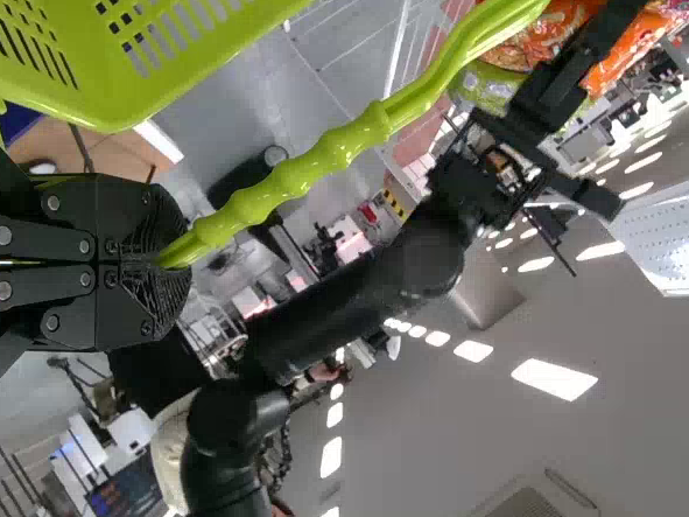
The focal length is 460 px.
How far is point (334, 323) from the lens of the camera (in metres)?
0.455

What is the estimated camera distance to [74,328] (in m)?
0.153

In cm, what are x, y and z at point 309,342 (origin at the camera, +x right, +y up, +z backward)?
(-3.5, -8.4, -45.9)

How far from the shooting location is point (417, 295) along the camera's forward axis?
17.29 inches

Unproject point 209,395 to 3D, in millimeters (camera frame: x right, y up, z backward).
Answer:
(-137, -139, -463)

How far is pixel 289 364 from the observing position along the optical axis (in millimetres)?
464

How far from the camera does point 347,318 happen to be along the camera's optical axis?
0.453 m

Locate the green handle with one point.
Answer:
(323,154)

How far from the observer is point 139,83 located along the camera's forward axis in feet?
1.104

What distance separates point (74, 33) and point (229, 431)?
359mm

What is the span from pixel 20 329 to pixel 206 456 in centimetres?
36.4

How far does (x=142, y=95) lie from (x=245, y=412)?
0.982 ft

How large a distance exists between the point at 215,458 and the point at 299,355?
0.131 meters

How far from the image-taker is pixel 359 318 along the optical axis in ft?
1.489

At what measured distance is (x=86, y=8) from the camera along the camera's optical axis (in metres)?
0.330
